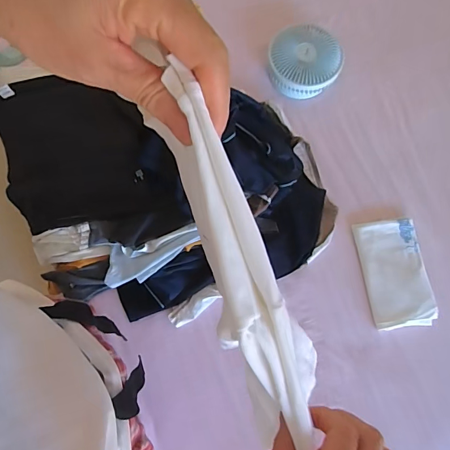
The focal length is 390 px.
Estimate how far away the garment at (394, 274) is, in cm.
88.1
